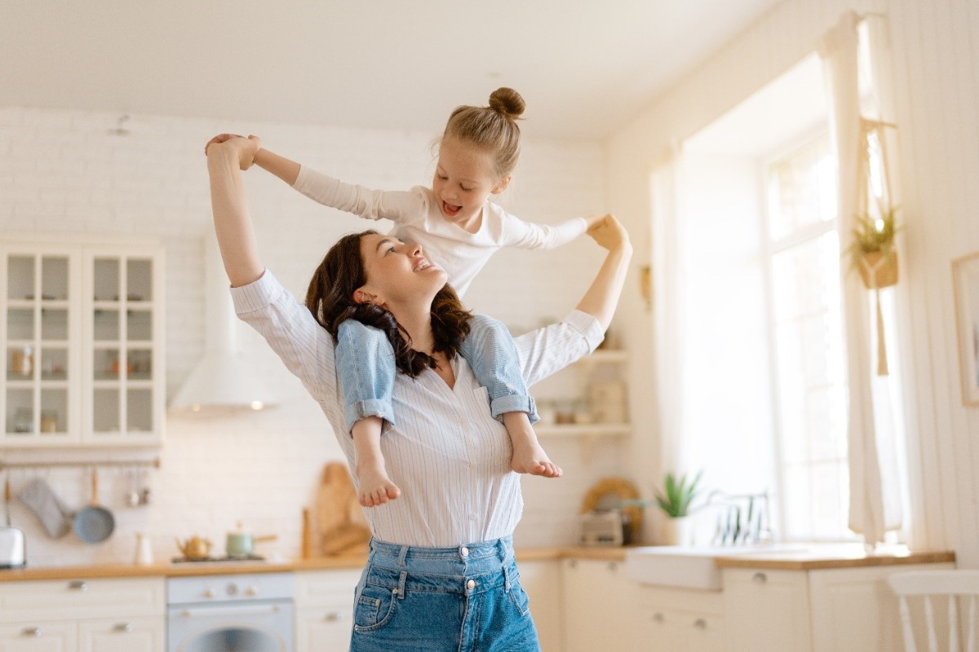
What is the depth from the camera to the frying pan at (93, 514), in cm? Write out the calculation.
Edge pixels: (97, 469), (73, 531)
Real size parallel to the image plane ≈ 34.6 cm
Size in pixels = sqrt((97 - 73)^2 + (531 - 469)^2) = 66 px
Focal length ≈ 1110 px
Distance = focal length * real size / size in pixels = 1110 * 34.6 / 66 = 581.9 cm
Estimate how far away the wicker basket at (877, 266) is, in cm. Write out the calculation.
Edge pixels: (857, 268), (898, 268)
Real size parallel to the image plane ≈ 15.4 cm
Size in pixels = 898 - 857 = 41 px
Distance = focal length * real size / size in pixels = 1110 * 15.4 / 41 = 416.9 cm
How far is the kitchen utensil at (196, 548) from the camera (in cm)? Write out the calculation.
Edge pixels: (177, 546), (212, 546)
Real size parallel to the image plane ≈ 18.0 cm
Size in pixels = 212 - 177 = 35 px
Distance = focal length * real size / size in pixels = 1110 * 18.0 / 35 = 570.9 cm
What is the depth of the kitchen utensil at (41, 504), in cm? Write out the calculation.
Edge pixels: (25, 483), (68, 532)
Real size parallel to the image plane ≈ 33.7 cm
Size in pixels = sqrt((68 - 25)^2 + (532 - 483)^2) = 65 px
Distance = focal length * real size / size in pixels = 1110 * 33.7 / 65 = 575.5 cm
